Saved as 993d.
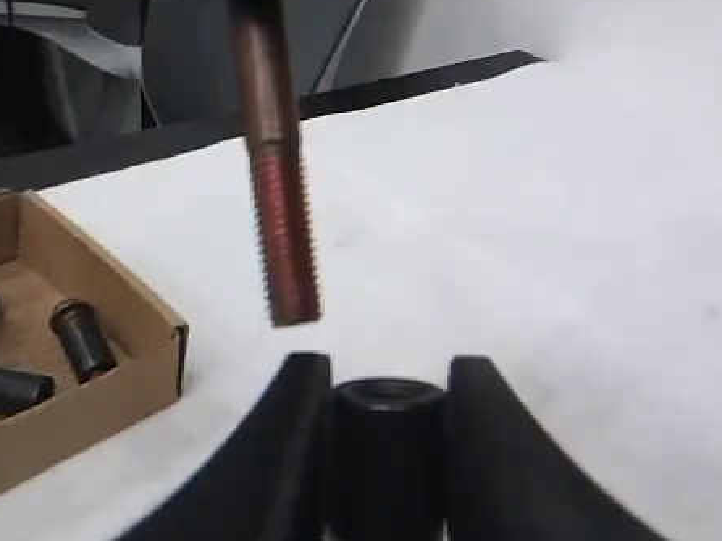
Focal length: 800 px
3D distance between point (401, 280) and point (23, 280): 209 millimeters
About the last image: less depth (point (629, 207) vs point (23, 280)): point (23, 280)
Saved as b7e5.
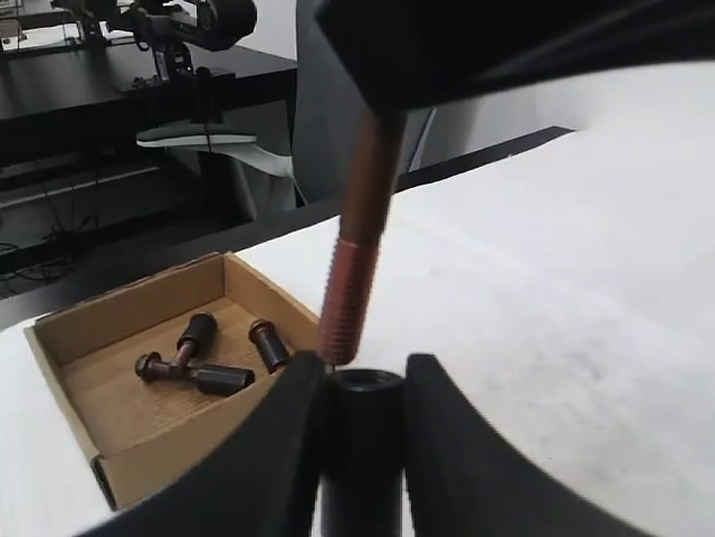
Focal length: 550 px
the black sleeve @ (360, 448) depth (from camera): 110 millimeters
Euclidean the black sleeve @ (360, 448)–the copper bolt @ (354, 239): 42 millimeters
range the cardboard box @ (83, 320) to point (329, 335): 359 millimeters
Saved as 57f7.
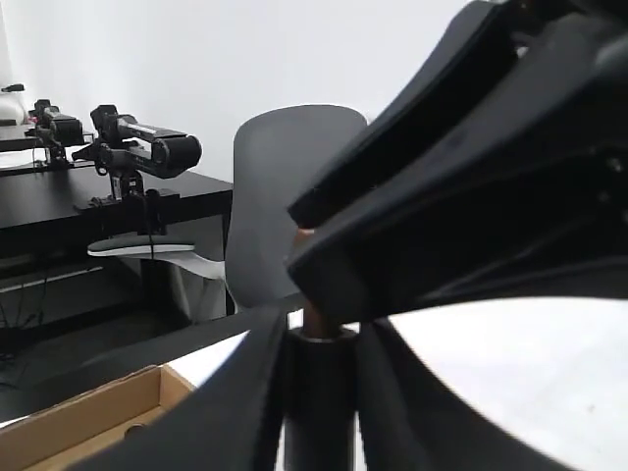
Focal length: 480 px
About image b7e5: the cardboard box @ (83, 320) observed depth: 408 millimeters
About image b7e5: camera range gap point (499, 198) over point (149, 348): 215 millimeters
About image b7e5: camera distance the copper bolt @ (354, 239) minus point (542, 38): 26 millimeters
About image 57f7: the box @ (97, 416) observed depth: 428 millimeters
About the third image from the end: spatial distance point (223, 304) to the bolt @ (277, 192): 319 millimeters
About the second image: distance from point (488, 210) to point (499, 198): 38 millimeters
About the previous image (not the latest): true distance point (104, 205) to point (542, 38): 2536 millimeters
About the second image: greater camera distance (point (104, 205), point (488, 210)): point (104, 205)
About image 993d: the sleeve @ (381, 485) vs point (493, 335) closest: the sleeve @ (381, 485)
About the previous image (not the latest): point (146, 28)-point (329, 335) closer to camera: point (329, 335)
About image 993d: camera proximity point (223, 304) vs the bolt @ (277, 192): the bolt @ (277, 192)
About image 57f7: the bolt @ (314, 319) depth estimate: 115 millimeters
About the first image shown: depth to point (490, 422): 96 millimeters
